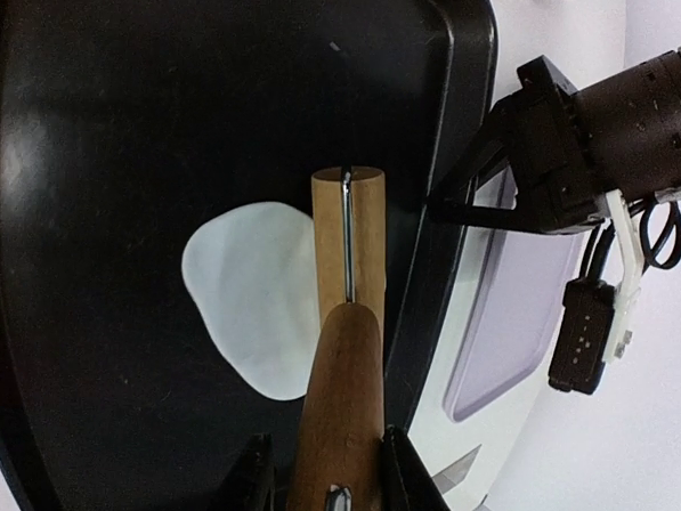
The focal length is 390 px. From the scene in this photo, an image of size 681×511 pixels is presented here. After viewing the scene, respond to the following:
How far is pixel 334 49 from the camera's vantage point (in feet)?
0.52

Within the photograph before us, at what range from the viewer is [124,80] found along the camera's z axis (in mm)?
110

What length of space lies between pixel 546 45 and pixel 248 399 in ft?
1.13

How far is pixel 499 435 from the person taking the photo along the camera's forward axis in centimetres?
50.7

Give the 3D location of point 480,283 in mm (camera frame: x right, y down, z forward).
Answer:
(112, 22, 300)

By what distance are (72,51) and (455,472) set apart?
0.55 metres

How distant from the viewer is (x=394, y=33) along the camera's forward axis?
0.566ft

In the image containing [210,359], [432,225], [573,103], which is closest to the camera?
[573,103]

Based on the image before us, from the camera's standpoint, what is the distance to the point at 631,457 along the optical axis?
44.9cm

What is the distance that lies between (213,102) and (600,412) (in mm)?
669

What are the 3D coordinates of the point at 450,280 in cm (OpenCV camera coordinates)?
(6.4, 1.4, 22.5)

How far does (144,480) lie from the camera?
0.537 feet

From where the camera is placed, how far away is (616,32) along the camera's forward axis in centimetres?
38.4

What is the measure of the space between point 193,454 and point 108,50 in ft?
0.62

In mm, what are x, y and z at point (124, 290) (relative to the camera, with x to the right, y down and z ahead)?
(-82, 14, 134)

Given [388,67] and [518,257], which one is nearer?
[388,67]

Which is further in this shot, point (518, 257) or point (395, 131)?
point (518, 257)

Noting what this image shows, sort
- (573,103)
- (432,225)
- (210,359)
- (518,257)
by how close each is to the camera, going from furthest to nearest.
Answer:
(518,257)
(432,225)
(210,359)
(573,103)

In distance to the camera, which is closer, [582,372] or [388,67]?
[582,372]

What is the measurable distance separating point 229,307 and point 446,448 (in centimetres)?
33.8

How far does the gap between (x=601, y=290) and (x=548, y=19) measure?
25.1 centimetres

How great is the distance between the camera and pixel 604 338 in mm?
140

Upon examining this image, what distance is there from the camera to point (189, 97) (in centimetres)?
12.7
